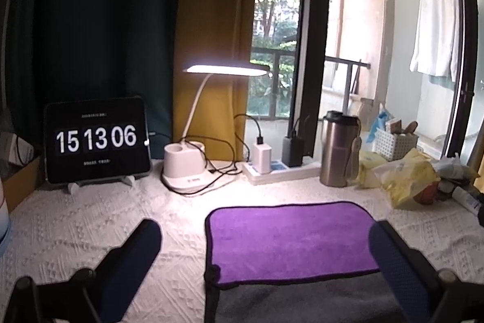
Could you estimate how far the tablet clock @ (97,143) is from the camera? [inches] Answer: Somewhere near 17.9 inches.
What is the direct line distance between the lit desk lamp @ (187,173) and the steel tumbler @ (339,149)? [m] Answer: The distance is about 0.336 metres.
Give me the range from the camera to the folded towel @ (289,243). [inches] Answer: Looks like 14.2 inches.
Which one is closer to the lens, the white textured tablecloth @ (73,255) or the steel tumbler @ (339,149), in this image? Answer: the white textured tablecloth
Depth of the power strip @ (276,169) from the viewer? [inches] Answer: Around 22.6 inches.
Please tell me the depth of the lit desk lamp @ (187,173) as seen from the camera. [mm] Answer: Estimated at 526 millimetres.
